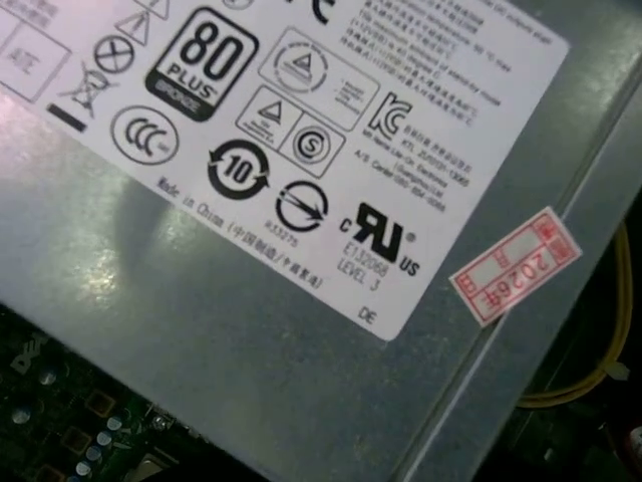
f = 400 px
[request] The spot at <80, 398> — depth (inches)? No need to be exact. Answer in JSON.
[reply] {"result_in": 7}
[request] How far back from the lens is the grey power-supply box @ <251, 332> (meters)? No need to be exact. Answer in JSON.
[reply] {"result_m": 0.04}
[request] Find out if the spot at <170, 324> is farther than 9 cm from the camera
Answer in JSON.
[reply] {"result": false}
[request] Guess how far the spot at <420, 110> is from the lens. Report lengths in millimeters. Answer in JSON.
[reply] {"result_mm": 47}
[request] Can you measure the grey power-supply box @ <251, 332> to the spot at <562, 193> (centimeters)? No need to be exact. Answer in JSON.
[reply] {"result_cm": 4}
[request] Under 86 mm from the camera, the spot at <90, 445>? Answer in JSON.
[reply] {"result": false}
